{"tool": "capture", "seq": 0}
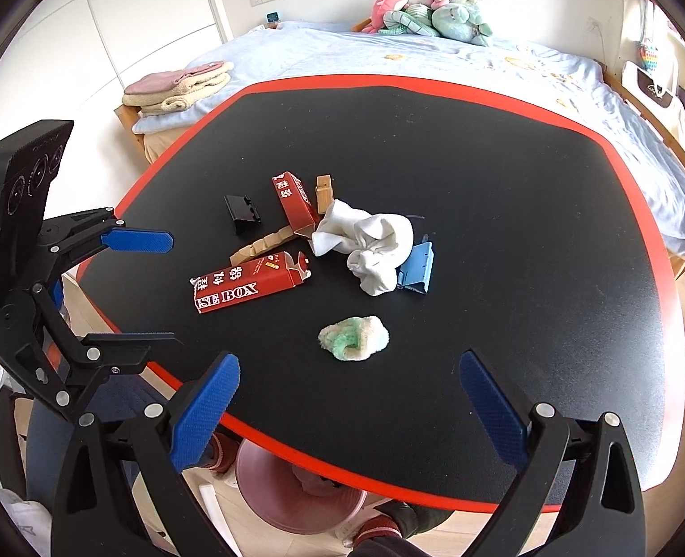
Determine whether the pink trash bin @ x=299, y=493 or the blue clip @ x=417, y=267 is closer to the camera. It looks like the blue clip is nearer.
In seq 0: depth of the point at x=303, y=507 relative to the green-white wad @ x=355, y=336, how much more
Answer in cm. About 22.9 cm.
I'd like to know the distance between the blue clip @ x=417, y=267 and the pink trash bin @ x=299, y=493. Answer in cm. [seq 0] 53.3 cm
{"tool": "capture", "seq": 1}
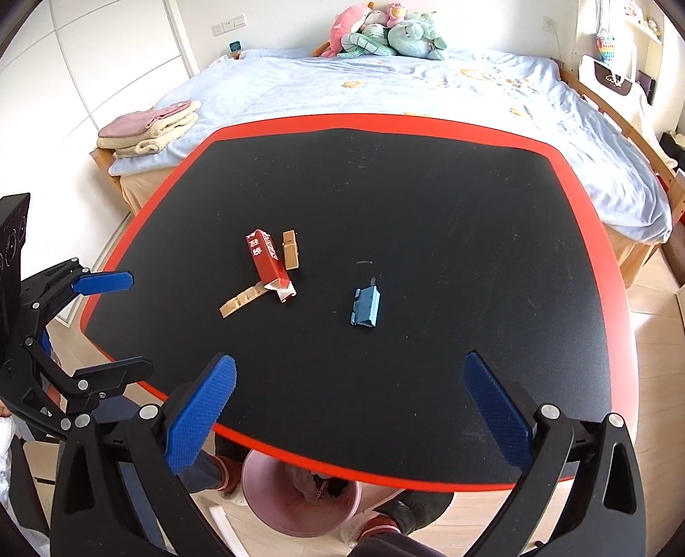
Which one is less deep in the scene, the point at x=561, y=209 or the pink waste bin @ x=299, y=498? Pretty sure it's the point at x=561, y=209.
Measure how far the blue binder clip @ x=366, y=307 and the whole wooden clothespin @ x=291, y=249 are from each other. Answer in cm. Estimated: 10.0 cm.
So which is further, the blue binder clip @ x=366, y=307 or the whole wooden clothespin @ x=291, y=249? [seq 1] The whole wooden clothespin is the more distant one.
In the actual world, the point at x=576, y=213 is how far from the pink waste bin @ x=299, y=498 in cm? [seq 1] Estimated: 73.8 cm.
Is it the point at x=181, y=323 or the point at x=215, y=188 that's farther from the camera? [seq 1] The point at x=215, y=188, by depth.
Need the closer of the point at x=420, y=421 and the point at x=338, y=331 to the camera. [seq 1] I'd say the point at x=420, y=421.
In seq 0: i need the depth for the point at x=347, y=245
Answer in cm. Somewhere near 17.0 cm.
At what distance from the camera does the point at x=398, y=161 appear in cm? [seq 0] It's 24.4 cm away.
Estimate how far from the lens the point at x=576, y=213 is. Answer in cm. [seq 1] Roughly 26.1 cm.
